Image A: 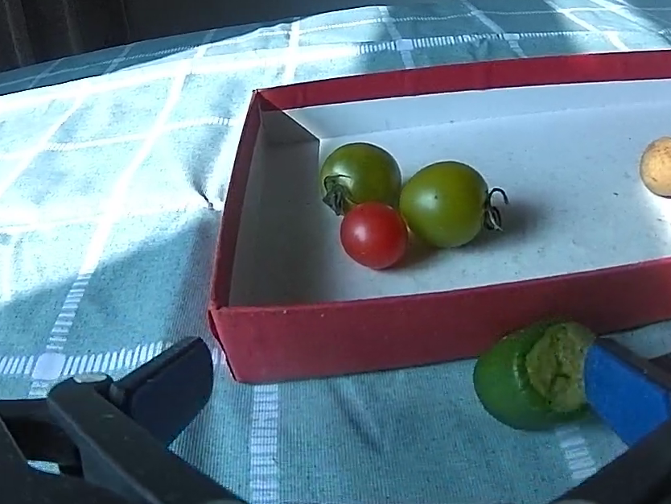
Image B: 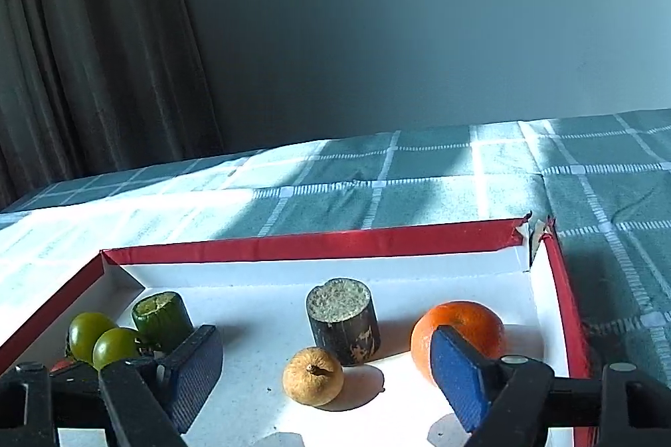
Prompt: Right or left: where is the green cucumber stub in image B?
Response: left

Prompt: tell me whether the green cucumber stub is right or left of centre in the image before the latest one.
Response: right

